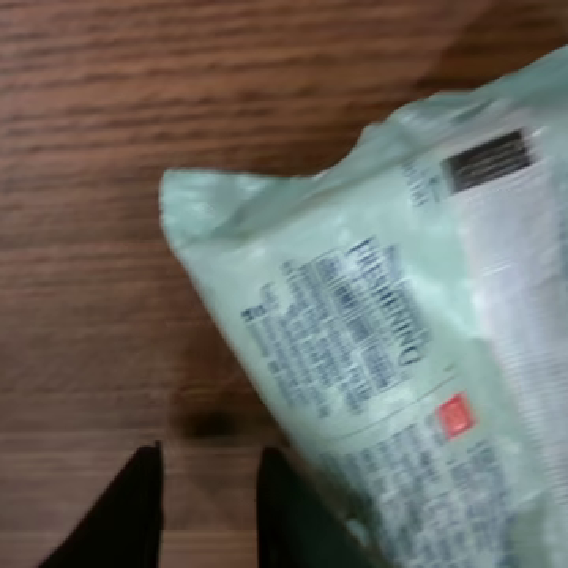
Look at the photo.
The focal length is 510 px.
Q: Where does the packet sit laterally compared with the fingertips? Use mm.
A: 35 millimeters right.
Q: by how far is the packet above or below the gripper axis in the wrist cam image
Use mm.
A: 40 millimeters up.
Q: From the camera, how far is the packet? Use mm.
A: 72 millimeters.
